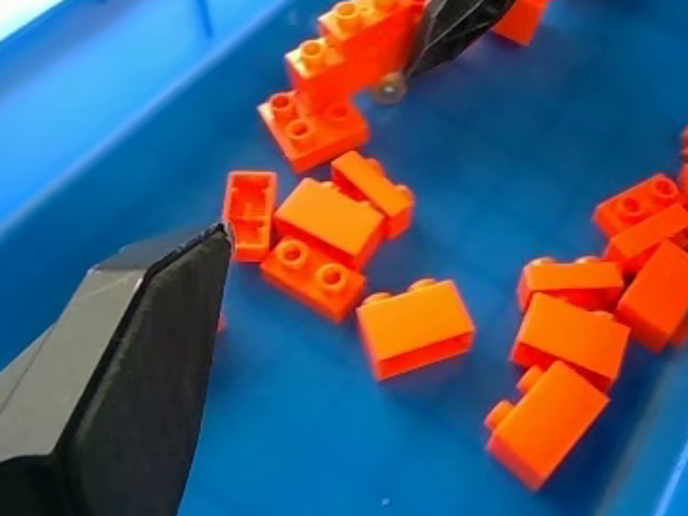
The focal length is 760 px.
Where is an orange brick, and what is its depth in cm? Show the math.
Location: (419, 327)
Edges: (363, 342), (464, 308)
Size in the image = √((464 − 363)² + (342 − 308)²) = 107 px
Real size ≈ 3.0 cm
Distance from the camera = focal length × real size / size in the image = 760 × 3.0 / 107 = 21.3 cm
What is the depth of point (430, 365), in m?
0.22
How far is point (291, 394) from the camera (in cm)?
21.5
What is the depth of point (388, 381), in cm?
21.9
